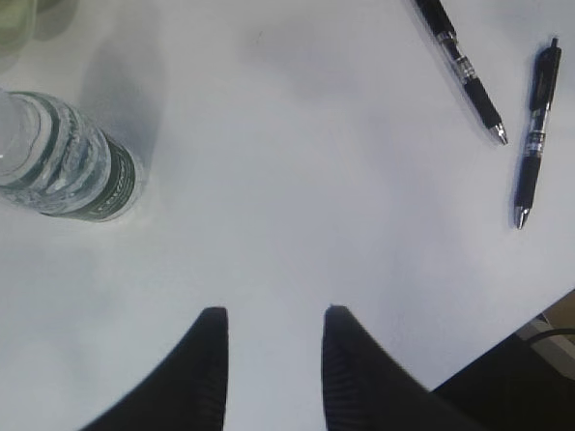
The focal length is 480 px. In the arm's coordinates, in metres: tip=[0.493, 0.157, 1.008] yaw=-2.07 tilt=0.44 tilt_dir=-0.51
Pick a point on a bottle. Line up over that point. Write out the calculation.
Bottle: at (28, 144)
Going straight down, the gripper lands at: (268, 280)
Offset right in the picture ≈ -0.111 m
Offset up in the picture ≈ 0.069 m
Picture right, in the arm's axes = (cos(yaw), sin(yaw)) = (cos(-2.07), sin(-2.07)) = (-0.479, -0.878)
Picture up, in the arm's axes = (-sin(yaw), cos(yaw)) = (0.878, -0.479)
Move = offset right × picture right + offset up × picture up = -0.111 × (-0.479, -0.878) + 0.069 × (0.878, -0.479) = (0.114, 0.064) m
Target = tip + move = (0.493, 0.157) + (0.114, 0.064) = (0.607, 0.221) m
Distance to move = √(0.114² + 0.064²) = 0.131 m
Lined up already (within 0.02 m)? 0.131 ≥ 0.02, so no
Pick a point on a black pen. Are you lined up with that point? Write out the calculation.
Black pen: at (548, 62)
Going straight down, the gripper lands at: (268, 280)
Offset right in the picture ≈ 0.209 m
Offset up in the picture ≈ 0.168 m
Picture right, in the arm's axes = (cos(yaw), sin(yaw)) = (cos(-2.07), sin(-2.07)) = (-0.479, -0.878)
Picture up, in the arm's axes = (-sin(yaw), cos(yaw)) = (0.878, -0.479)
Move = offset right × picture right + offset up × picture up = 0.209 × (-0.479, -0.878) + 0.168 × (0.878, -0.479) = (0.047, -0.264) m
Target = tip + move = (0.493, 0.157) + (0.047, -0.264) = (0.540, -0.107) m
Distance to move = √(0.047² + (-0.264)²) = 0.268 m
Lined up (within 0.02 m)? 0.268 ≥ 0.02, so no
